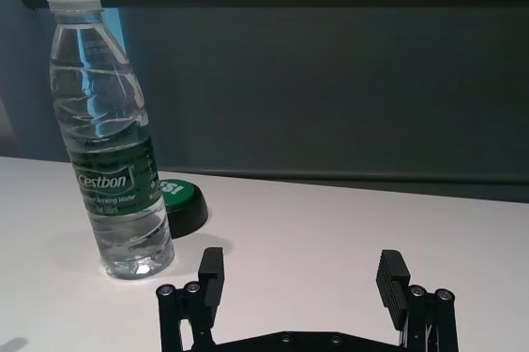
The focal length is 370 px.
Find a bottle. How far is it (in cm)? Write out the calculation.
Location: (106, 144)
Opposite edges: (63, 140), (147, 117)
Size in pixels = √((147 − 63)² + (140 − 117)²) = 87 px
True size ≈ 6.2 cm
Distance from the camera = focal length × true size ÷ size in pixels = 370 × 6.2 ÷ 87 = 26.4 cm
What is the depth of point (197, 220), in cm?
38.5
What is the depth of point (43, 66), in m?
0.674
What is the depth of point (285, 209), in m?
0.432
